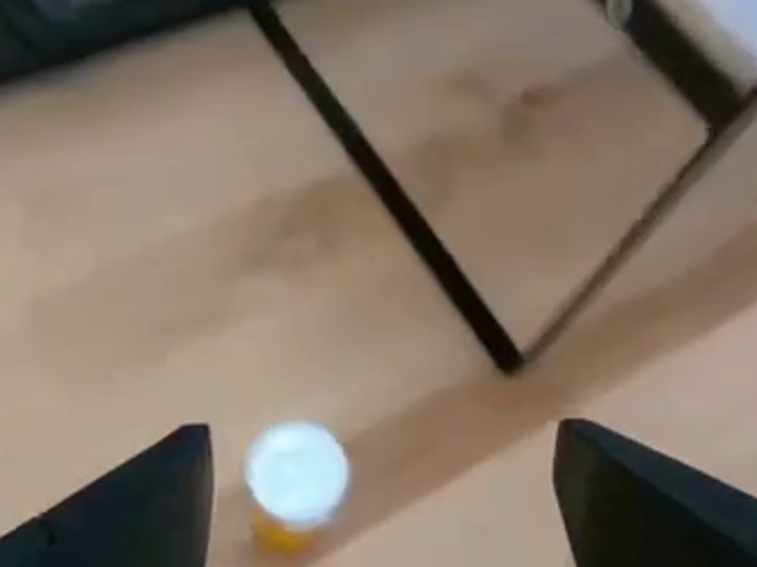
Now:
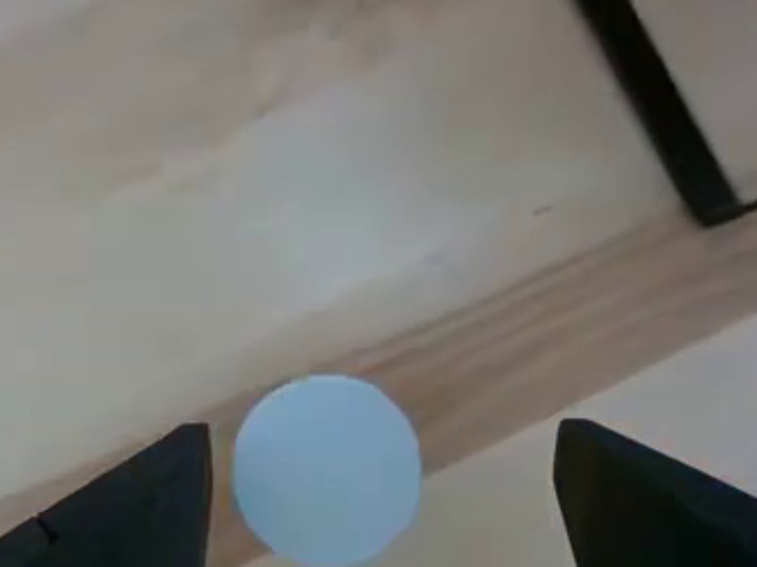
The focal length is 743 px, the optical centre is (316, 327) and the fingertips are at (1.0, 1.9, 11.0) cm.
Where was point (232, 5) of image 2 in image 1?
[220, 255]
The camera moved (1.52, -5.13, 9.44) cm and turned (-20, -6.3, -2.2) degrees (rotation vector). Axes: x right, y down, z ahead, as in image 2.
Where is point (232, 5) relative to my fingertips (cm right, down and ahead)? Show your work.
Same point in image 1: (220, 255)
Lens distortion: small
With the camera's turn undone = (220, 255) rotated by (20, 6.3, 2.2) degrees = (306, -29)
Disparity in x = 306 - 232 = 74 px
Pixels from centre = 306 - 316 = -10 px
Depth = (focal length × move right - pixels from centre × move ahead) / disparity = (743 × 1.52 - (-10) × 9.44) / 74 = (1129.36 - (-94.4)) / 74 = 1223.76 / 74 = 16.5 cm
Right of the camera = (x - centre x) × depth / focal length = (232 - 316) × 16.5 / 743 = -1.9 cm
Down from the camera = (y - centre y) × depth / focal length = (5 - 327) × 16.5 / 743 = -7.2 cm
Offset = (right, down, depth) - fingertips = (-1.9, -7.2, 16.5) - (1.0, 1.9, 11.0) = (-2.9, -9.1, 5.5) cm
Between the fingers? no
